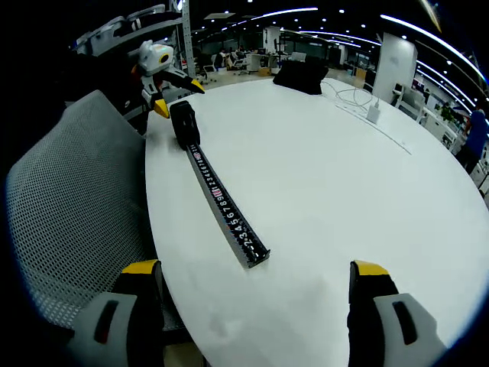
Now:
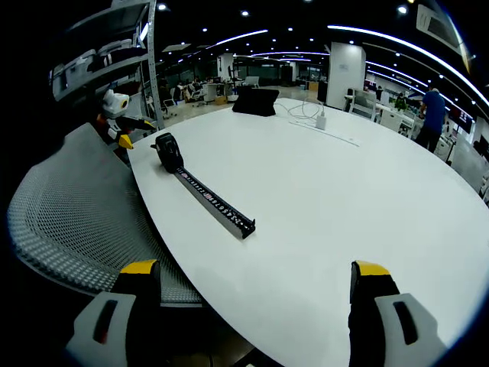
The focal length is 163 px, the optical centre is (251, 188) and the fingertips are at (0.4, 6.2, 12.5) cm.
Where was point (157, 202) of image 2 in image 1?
[160, 185]
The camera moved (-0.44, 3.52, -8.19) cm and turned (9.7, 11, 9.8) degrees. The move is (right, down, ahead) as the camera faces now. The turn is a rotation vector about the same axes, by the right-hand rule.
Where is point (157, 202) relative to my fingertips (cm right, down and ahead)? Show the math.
Match in image 1: (160, 185)
Lens distortion: large, but it mostly cancels out here
With the camera's turn undone = (160, 185) rotated by (-9.7, -11, -9.8) degrees = (114, 236)
Disparity in x = 114 - 157 = -43 px
Pixels from centre = 114 - 251 = -137 px
Depth = (focal length * move right - pixels from centre * move ahead) / disparity = (163 * (-0.44) - (-137) * (-8.19)) / (-43) = (-71.72 - 1122.03) / (-43) = -1193.75 / (-43) = 27.8 cm
Right of the camera: about -18.1 cm
Down from the camera: about 2.7 cm
From the fingertips = (right, down, depth) - fingertips = (-18.1, 2.7, 27.8) - (0.4, 6.2, 12.5) = (-18.5, -3.5, 15.3) cm
Is that point where the fingertips would close? no
